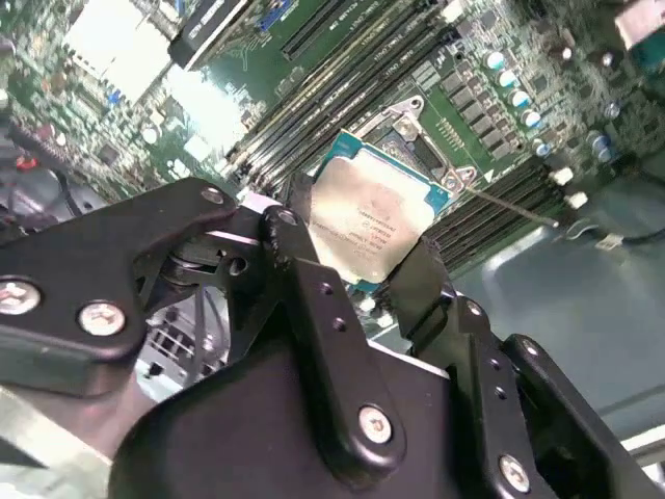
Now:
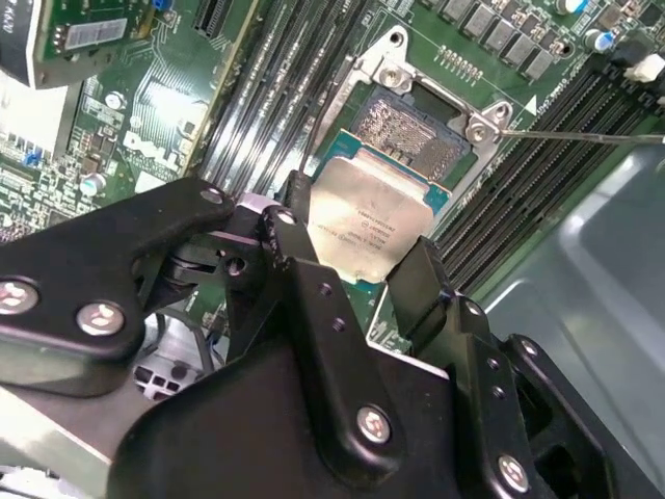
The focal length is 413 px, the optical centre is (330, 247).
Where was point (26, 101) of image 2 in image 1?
[132, 58]
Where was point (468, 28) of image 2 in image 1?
[464, 113]
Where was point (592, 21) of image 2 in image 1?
[539, 134]
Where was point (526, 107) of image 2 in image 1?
[485, 175]
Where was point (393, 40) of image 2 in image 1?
[413, 103]
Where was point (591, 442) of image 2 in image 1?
on the gripper
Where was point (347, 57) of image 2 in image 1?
[379, 105]
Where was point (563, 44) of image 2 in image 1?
[519, 142]
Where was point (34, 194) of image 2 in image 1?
[96, 125]
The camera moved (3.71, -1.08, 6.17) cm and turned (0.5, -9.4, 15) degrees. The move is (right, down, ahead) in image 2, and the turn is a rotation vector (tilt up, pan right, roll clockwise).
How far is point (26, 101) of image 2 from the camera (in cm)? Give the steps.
In image 1: (132, 58)
Lens distortion: small
Corrected for the turn = (132, 58) rotated by (-0.5, 9.4, -15) degrees = (172, 120)
Shift in x = 172 - 26 = 146 px
Pixels from centre = 172 - 330 = -158 px
Depth = (focal length * move right - pixels from centre * move ahead) / shift = (413 * 3.71 - (-158) * 6.17) / 146 = (1532.23 - (-974.86)) / 146 = 2507.09 / 146 = 17.2 cm
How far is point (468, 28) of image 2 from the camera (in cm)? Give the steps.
In image 1: (464, 113)
Lens distortion: small
Corrected for the turn = (464, 113) rotated by (-0.5, 9.4, -15) degrees = (500, 68)
Shift in y = 68 - 28 = 40 px
Pixels from centre = 68 - 247 = -179 px
Depth = (focal length * move down - pixels from centre * move ahead) / shift = (413 * (-1.08) - (-179) * 6.17) / 40 = (-446.04 - (-1104.43)) / 40 = 658.39 / 40 = 16.5 cm
